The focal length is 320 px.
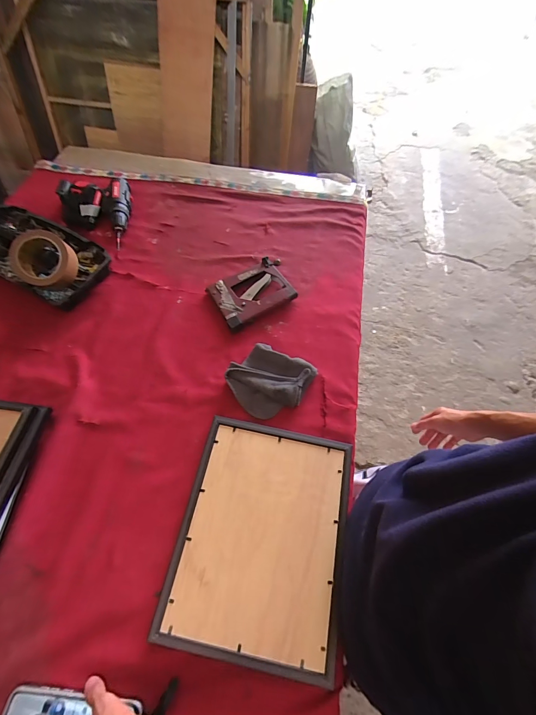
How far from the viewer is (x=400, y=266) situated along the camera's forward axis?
191.1 cm

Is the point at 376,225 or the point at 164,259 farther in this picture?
the point at 376,225

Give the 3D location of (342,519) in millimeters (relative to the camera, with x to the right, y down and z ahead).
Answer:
(115, 249, 499)

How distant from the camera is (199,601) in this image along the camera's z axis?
44.0cm

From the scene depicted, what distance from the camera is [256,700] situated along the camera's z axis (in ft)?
1.339

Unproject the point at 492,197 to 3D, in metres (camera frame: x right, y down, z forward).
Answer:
(1.571, -1.120, 2.271)

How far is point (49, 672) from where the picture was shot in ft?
1.336

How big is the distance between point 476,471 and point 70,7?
6.387 feet

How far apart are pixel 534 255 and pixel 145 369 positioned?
243.9 centimetres

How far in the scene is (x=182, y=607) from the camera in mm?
434

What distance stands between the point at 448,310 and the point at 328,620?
5.624ft

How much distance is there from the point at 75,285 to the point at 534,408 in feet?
6.233

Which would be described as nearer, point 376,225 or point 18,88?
point 18,88

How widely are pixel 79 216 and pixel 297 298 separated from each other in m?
0.564

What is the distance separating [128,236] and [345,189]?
0.609 metres

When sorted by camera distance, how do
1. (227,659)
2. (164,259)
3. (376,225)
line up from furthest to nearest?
(376,225) → (164,259) → (227,659)

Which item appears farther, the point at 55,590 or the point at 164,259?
the point at 164,259

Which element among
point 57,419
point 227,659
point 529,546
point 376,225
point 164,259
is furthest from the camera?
point 376,225

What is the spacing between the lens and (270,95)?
1.458 m

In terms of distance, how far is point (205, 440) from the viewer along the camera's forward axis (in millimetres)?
554

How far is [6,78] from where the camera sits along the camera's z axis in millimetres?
1452

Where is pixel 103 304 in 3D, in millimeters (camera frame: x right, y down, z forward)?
(-349, -111, 686)

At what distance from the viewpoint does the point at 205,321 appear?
68.0 centimetres
